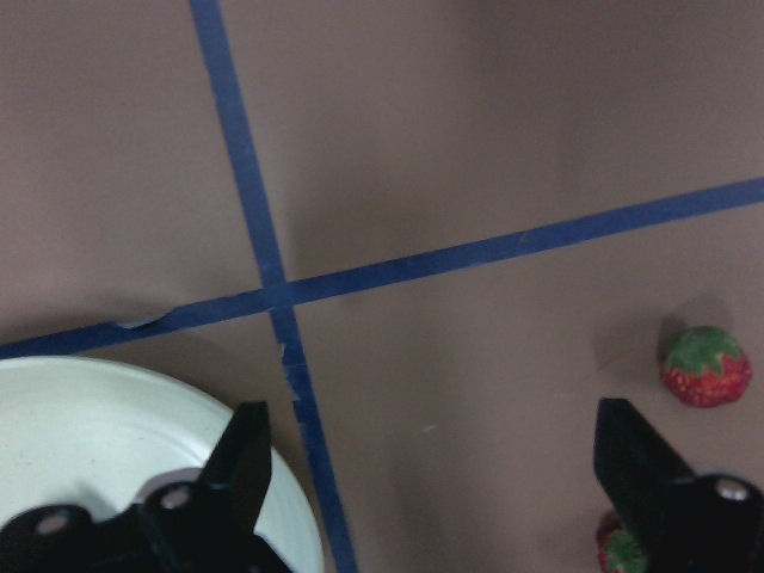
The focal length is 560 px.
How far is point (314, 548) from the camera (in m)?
0.236
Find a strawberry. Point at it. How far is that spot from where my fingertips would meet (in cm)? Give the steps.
Where the fingertips would meet: pixel (431, 420), depth ≈ 15.9 cm
Strawberry: pixel (707, 367), depth ≈ 21.7 cm
Forward = object depth − fingertip depth = 21.7 − 15.9 = 5.8 cm
Right of the fingertips ≈ 11.1 cm
Down from the fingertips ≈ -0.7 cm
Straight-line distance = √(forward² + right² + down²) = √(5.8² + 11.1² + (-0.7)²) = 12.5 cm
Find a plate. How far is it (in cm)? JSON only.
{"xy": [91, 426], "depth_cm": 22.3}
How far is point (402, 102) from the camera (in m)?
0.205
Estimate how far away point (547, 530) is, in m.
0.265
